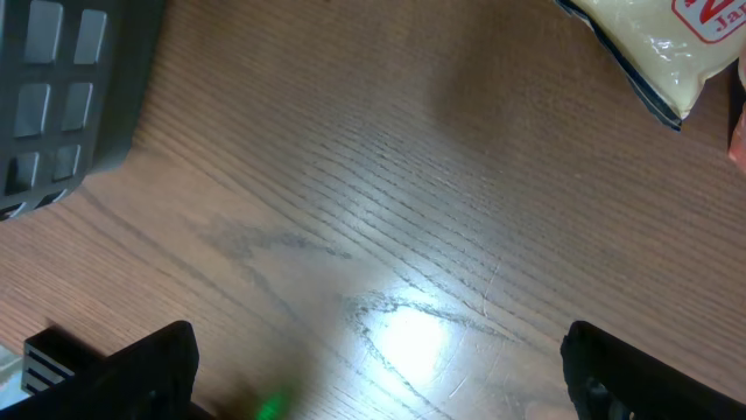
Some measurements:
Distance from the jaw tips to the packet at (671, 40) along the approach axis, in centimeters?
7.4 centimeters.
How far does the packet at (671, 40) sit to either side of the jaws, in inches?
Right by 4.1 inches.
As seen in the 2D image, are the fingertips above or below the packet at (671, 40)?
Below.
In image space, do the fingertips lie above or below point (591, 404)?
Above.
